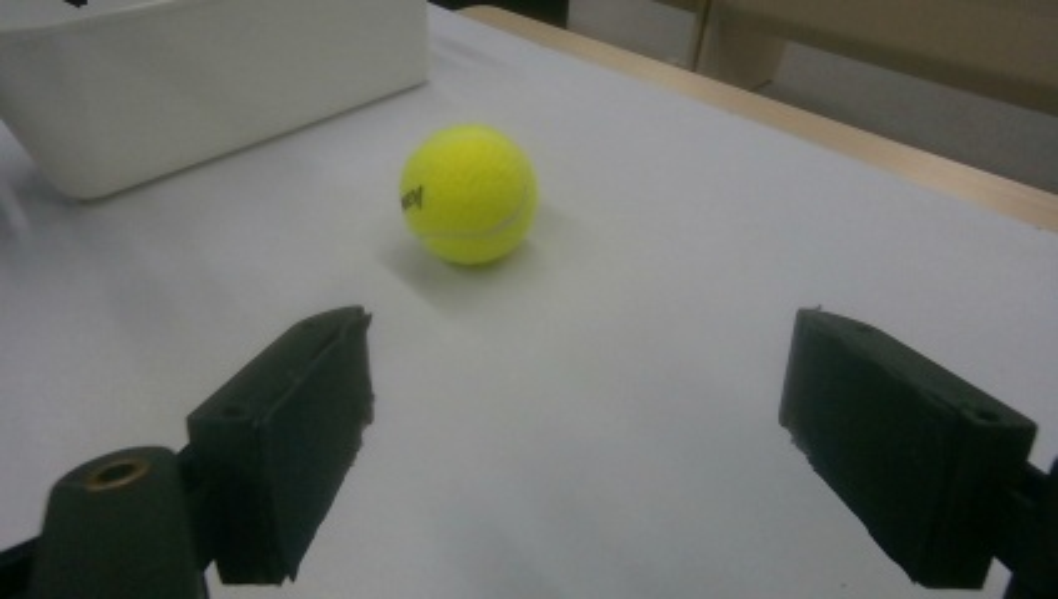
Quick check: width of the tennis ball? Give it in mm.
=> roughly 63 millimeters
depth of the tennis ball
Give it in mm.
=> roughly 238 millimeters
